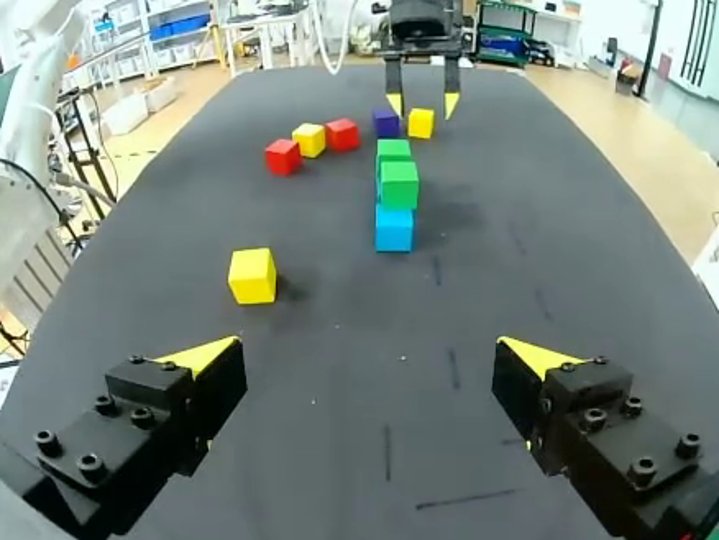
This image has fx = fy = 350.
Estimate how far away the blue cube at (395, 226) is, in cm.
29.9
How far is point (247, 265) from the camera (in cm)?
24.3
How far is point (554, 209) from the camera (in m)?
0.345
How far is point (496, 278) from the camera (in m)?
0.274
